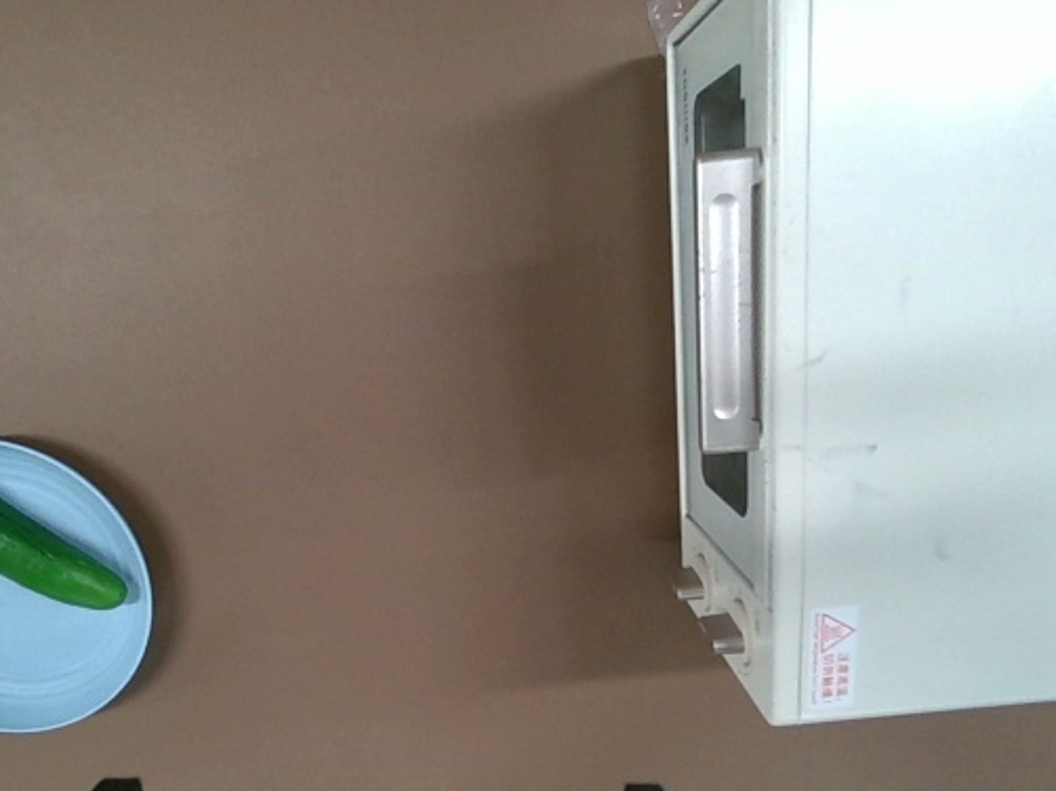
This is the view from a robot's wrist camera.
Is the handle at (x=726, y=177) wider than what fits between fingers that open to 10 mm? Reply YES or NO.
YES

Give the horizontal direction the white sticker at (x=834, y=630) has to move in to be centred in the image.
left

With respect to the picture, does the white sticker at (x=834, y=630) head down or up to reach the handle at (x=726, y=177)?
up

